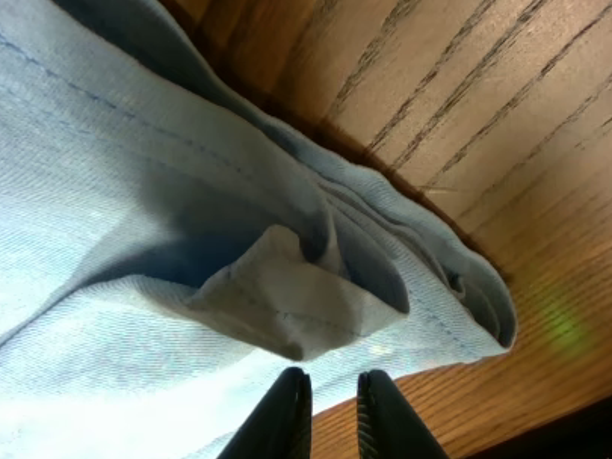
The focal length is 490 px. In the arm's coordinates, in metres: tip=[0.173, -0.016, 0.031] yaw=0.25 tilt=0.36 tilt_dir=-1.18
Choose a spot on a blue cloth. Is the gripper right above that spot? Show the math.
Blue cloth: pixel (123, 249)
Spot straight below the gripper: (327, 294)
Gap right in the picture ≈ -0.047 m
Gap up in the picture ≈ 0.005 m
Picture right, in the arm's axes = (cos(yaw), sin(yaw)) = (cos(0.25), sin(0.25)) = (0.969, 0.247)
Picture up, in the arm's axes = (-sin(yaw), cos(yaw)) = (-0.247, 0.969)
Move = gap right × picture right + gap up × picture up = -0.047 × (0.969, 0.247) + 0.005 × (-0.247, 0.969) = (-0.047, -0.007) m
Target = tip + move = (0.173, -0.016) + (-0.047, -0.007) = (0.126, -0.023) m
Distance to move = √((-0.047)² + (-0.007)²) = 0.048 m
Lined up (within 0.02 m)? 0.048 ≥ 0.02, so no
